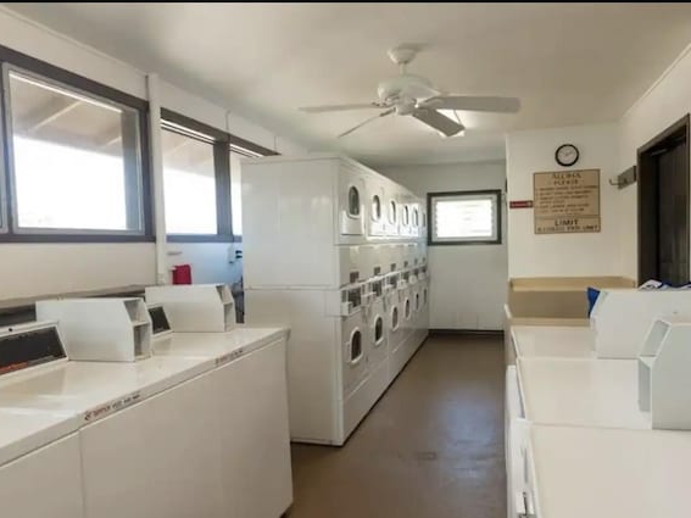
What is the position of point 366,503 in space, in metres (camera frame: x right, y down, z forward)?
(0.11, 1.34, 2.68)

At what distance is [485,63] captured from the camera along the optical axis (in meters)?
2.28

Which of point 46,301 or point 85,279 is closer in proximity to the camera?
point 46,301

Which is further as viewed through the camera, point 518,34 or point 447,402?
point 447,402

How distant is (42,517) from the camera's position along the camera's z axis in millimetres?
1224

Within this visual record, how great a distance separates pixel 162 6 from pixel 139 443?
1485 mm

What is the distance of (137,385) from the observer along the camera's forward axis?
1618 mm

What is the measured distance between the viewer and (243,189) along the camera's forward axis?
136 inches

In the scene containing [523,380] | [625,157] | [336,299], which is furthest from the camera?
[625,157]

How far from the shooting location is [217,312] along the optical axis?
8.40ft

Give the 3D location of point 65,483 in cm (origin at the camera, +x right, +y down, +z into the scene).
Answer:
(-73, 59, 130)

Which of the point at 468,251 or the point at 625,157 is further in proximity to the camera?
the point at 468,251

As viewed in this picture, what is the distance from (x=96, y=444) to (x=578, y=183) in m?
4.42

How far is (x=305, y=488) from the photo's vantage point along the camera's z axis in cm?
288

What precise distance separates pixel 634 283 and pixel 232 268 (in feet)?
10.7

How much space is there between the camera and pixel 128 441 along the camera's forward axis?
5.02 ft

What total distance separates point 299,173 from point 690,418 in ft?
8.85

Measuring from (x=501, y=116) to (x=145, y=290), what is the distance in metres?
2.89

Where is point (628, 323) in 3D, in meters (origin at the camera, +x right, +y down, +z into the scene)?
(1.04, 0.24, 1.77)

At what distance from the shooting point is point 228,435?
2062mm

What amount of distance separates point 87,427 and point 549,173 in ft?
14.5

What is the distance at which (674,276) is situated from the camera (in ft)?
10.1

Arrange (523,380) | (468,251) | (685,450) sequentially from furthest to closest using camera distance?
(468,251)
(523,380)
(685,450)
